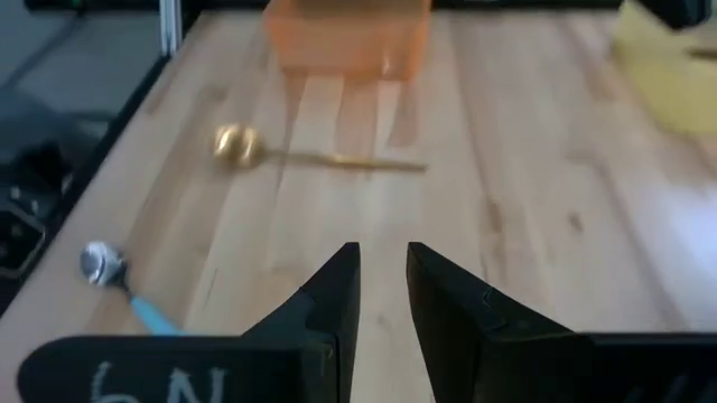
point [204, 286] depth:
11.1 inches
nearer of point [624, 325] and the gold spoon @ [319, 159]:
point [624, 325]
farther object (point [566, 243] | point [34, 22]):
point [34, 22]
